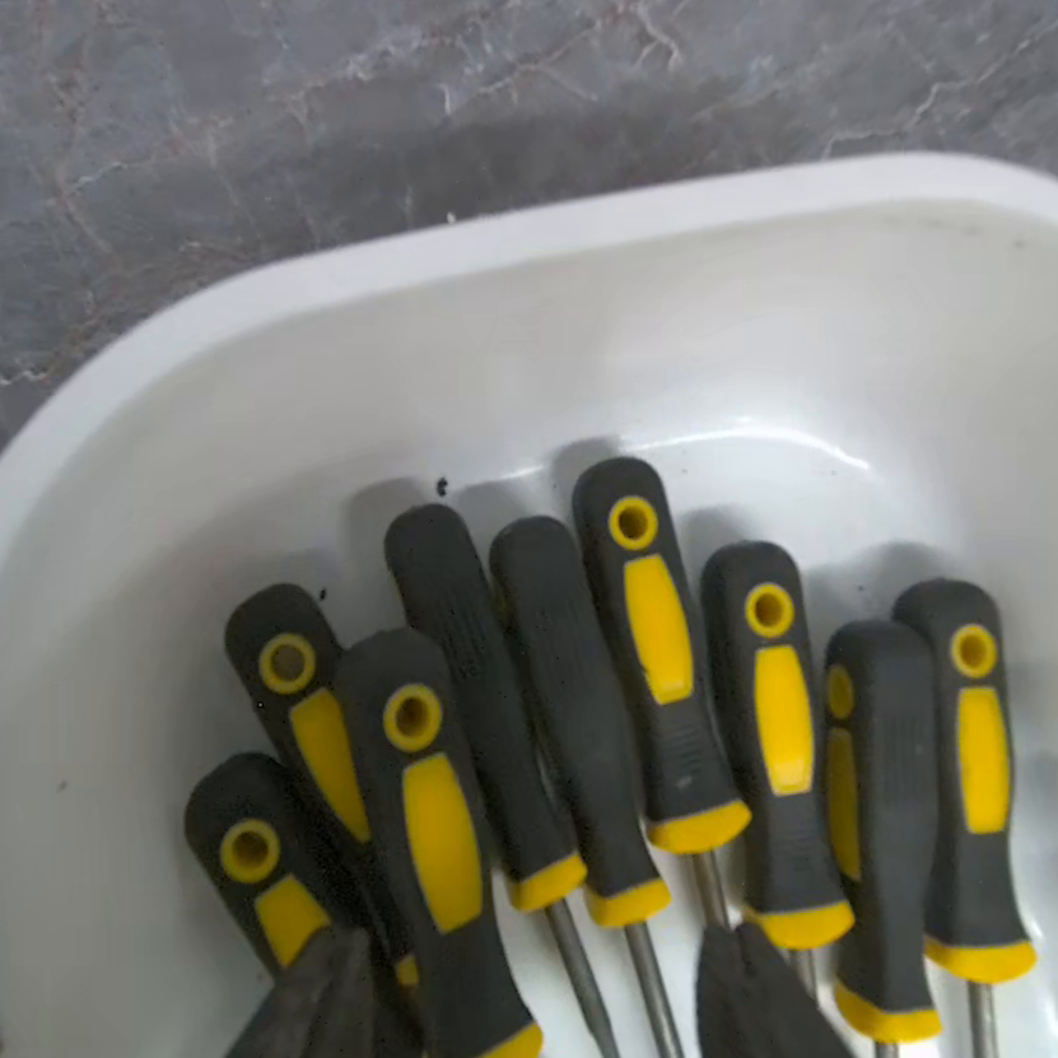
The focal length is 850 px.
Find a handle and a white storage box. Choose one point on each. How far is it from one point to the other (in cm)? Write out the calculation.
Handle: pixel (391, 676), depth ≈ 12.1 cm
White storage box: pixel (917, 368), depth ≈ 14.1 cm
Difference in the image plane ≈ 9.4 cm
Depth difference = 14.1 - 12.1 = 2.0 cm
Straight-line distance = sqrt(difference in the image plane^2 + depth difference^2) = sqrt(9.4^2 + 2.0^2) = 9.6 cm
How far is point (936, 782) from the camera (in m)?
0.138
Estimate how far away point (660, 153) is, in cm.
17.3
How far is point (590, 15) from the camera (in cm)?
17.6
